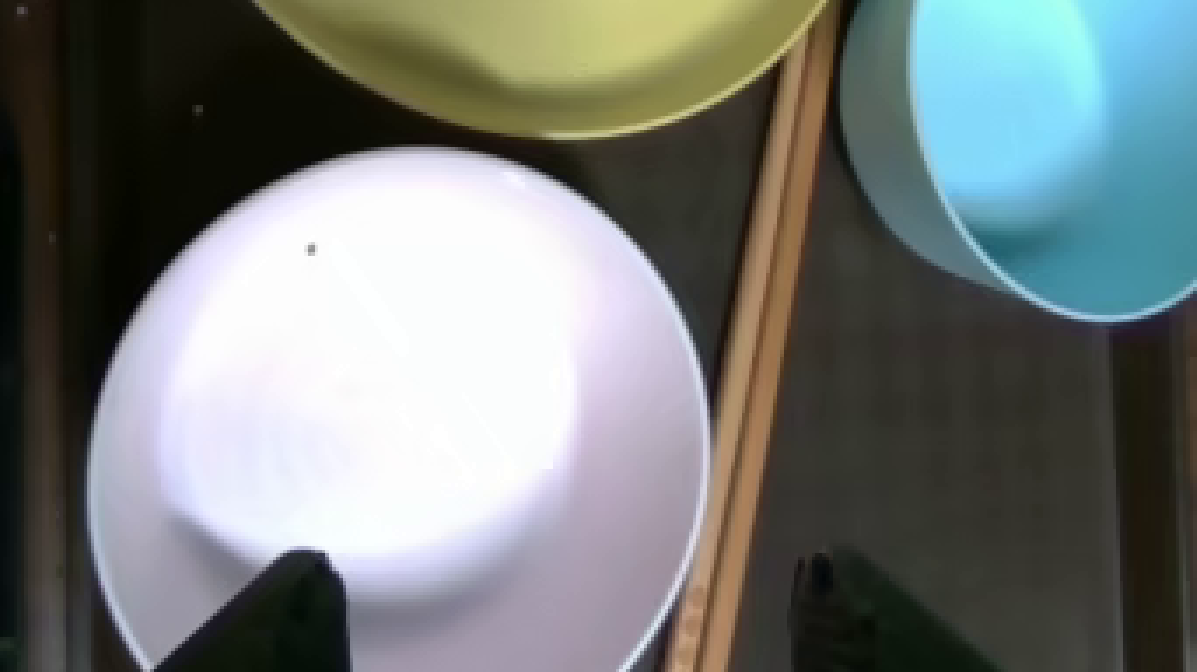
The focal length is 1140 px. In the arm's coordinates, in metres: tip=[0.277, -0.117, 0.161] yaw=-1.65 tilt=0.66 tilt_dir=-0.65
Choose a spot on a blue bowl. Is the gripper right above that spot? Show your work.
Blue bowl: at (1055, 68)
Going straight down, the gripper lands at: (262, 420)
Gap right in the picture ≈ 0.221 m
Gap up in the picture ≈ 0.097 m
Picture right, in the arm's axes = (cos(yaw), sin(yaw)) = (cos(-1.65), sin(-1.65)) = (-0.079, -0.997)
Picture up, in the arm's axes = (-sin(yaw), cos(yaw)) = (0.997, -0.079)
Move = gap right × picture right + gap up × picture up = 0.221 × (-0.079, -0.997) + 0.097 × (0.997, -0.079) = (0.079, -0.228) m
New position = tip + move = (0.277, -0.117) + (0.079, -0.228) = (0.356, -0.345) m
Length of the move = √(0.079² + (-0.228)²) = 0.241 m
Lined up (within 0.02 m)? 0.241 ≥ 0.02, so no
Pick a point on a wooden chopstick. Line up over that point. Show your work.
Wooden chopstick: at (806, 75)
Going straight down, the gripper lands at: (262, 420)
Gap right in the picture ≈ 0.137 m
Gap up in the picture ≈ 0.087 m
Picture right, in the arm's axes = (cos(yaw), sin(yaw)) = (cos(-1.65), sin(-1.65)) = (-0.079, -0.997)
Picture up, in the arm's axes = (-sin(yaw), cos(yaw)) = (0.997, -0.079)
Move = gap right × picture right + gap up × picture up = 0.137 × (-0.079, -0.997) + 0.087 × (0.997, -0.079) = (0.076, -0.143) m
New position = tip + move = (0.277, -0.117) + (0.076, -0.143) = (0.353, -0.260) m
Length of the move = √(0.076² + (-0.143)²) = 0.162 m
Already lined up (within 0.02 m)? 0.162 ≥ 0.02, so no
